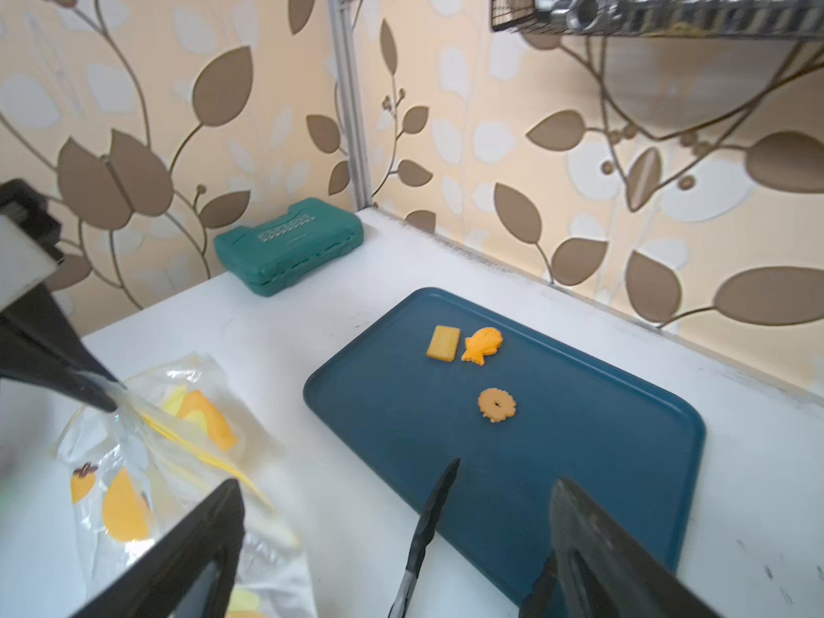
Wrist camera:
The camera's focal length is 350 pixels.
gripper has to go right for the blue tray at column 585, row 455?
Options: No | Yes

Yes

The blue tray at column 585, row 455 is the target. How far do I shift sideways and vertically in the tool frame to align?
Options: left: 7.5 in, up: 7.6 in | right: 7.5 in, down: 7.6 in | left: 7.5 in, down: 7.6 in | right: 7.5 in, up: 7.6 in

right: 7.5 in, down: 7.6 in

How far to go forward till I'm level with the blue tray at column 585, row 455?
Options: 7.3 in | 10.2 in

7.3 in

